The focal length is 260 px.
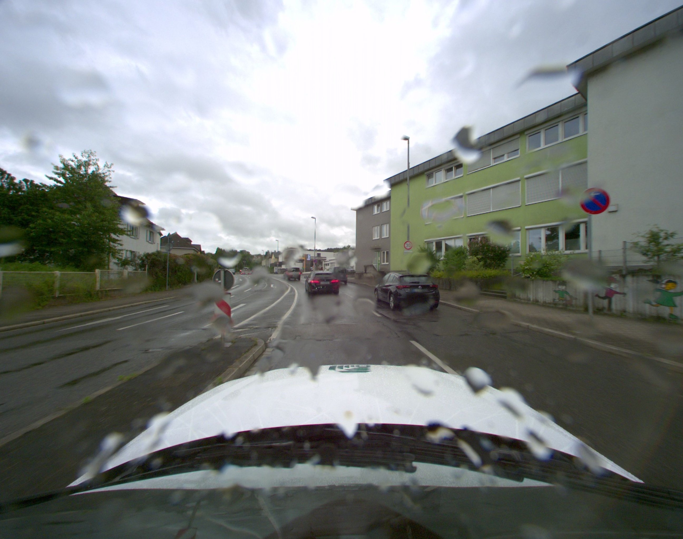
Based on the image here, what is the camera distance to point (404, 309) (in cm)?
894

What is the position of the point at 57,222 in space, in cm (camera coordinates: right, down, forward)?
(-1634, -253, 1443)

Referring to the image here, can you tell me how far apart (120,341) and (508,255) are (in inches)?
720

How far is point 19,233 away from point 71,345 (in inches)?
535

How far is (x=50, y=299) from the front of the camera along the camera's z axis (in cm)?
1062

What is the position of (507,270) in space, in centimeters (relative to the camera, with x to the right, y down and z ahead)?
(1073, 14, 1704)

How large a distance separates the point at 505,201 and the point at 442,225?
16.3ft

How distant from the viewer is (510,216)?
1699cm

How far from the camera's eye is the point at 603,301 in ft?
25.3

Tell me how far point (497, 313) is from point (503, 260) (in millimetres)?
9690

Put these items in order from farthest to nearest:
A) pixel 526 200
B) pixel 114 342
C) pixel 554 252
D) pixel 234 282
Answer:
pixel 526 200 → pixel 554 252 → pixel 114 342 → pixel 234 282

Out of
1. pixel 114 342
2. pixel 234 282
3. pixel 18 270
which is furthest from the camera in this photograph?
pixel 18 270

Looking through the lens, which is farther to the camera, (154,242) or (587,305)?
(154,242)

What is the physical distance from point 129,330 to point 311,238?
3839 cm

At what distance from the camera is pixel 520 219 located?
54.1 feet

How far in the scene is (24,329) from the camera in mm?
7468

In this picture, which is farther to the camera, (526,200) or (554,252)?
(526,200)

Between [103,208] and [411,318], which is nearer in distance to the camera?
[411,318]

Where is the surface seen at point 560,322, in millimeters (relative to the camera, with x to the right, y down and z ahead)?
(5283, 1326, 6302)

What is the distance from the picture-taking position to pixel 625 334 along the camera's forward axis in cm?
516

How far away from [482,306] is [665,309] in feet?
13.8

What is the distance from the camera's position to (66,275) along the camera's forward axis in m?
12.0

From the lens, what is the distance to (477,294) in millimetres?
13679
